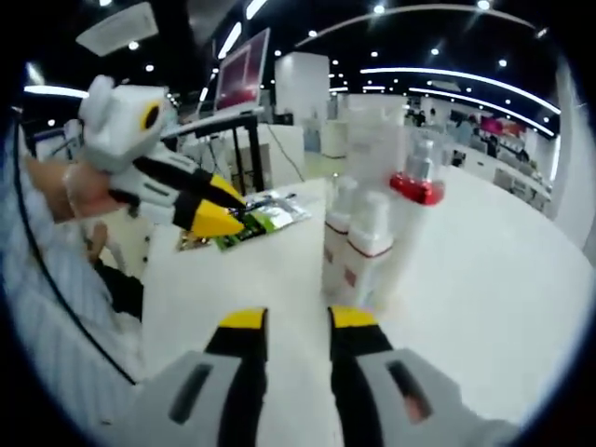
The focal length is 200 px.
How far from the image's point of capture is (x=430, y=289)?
185mm

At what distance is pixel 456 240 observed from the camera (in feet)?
0.84

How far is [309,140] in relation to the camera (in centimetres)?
389.5

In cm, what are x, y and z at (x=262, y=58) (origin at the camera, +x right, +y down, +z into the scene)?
(-9.2, -41.2, 35.5)

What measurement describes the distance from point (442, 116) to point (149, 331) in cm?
581.7

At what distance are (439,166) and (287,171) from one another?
2064 millimetres

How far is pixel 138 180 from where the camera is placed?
12.4 cm

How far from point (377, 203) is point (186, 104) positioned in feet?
15.75

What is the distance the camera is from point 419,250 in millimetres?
249

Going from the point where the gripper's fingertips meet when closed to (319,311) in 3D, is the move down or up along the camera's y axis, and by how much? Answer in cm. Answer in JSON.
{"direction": "down", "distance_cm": 3.5}

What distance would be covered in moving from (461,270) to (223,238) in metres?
0.36

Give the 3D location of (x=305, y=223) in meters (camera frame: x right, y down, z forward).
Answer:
(0.012, 0.002, 0.322)

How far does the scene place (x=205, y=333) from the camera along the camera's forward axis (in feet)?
0.51

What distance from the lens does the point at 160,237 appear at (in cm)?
29.3

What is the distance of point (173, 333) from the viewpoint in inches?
5.82

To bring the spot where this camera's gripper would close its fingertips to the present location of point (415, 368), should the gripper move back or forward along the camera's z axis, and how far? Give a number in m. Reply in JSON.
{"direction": "back", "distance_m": 0.081}

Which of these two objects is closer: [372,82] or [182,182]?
[182,182]

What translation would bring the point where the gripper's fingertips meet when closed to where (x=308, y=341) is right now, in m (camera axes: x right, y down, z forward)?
(-0.002, 0.052, 0.025)

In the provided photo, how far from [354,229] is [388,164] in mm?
56

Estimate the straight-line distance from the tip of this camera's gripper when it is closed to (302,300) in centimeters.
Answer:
7.2

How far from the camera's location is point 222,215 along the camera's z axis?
0.551 feet

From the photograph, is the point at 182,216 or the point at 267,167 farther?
the point at 267,167

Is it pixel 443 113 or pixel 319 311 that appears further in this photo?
pixel 443 113

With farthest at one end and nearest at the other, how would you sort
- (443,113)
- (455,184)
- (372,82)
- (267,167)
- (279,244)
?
1. (372,82)
2. (443,113)
3. (267,167)
4. (455,184)
5. (279,244)

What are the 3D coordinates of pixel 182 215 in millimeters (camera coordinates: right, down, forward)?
(-100, -6, 146)

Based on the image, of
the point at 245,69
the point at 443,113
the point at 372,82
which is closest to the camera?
the point at 245,69

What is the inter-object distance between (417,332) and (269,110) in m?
4.96
